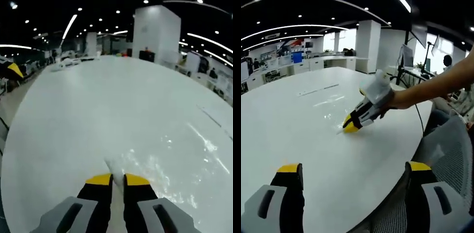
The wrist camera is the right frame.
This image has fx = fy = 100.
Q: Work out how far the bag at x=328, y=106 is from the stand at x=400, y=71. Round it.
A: 82 cm
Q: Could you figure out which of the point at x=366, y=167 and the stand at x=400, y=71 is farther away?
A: the stand at x=400, y=71
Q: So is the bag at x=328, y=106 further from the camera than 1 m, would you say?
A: no
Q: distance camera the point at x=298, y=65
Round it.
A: 196 cm
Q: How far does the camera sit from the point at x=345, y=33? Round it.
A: 468 cm
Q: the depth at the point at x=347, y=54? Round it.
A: 422 cm
